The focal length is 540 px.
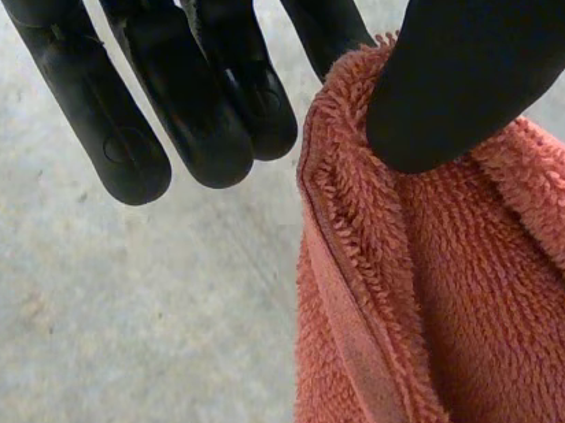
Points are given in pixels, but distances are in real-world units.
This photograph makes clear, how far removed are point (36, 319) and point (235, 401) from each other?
9.84 inches

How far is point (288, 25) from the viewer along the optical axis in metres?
0.750

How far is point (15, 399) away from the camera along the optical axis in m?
0.603

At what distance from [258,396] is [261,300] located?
0.113 meters

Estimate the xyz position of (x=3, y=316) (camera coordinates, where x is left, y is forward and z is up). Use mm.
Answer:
(318, 615, -120)

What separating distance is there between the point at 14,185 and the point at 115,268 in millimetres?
158

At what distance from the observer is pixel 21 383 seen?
1.992 feet

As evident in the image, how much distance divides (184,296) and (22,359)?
0.192m

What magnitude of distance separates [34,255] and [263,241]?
0.274 m

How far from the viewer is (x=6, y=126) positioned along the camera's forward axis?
0.652 m

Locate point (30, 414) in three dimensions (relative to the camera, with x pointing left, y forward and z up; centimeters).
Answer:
(27.9, 60.4, -22.5)

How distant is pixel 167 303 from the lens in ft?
2.143

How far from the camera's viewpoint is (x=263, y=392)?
0.657 m

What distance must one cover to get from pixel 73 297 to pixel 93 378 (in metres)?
0.096

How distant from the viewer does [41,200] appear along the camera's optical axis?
2.117ft

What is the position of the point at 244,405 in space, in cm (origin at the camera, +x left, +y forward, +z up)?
(4.5, 64.9, -23.1)

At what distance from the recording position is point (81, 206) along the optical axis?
65.3 centimetres

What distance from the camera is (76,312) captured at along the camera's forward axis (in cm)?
63.1
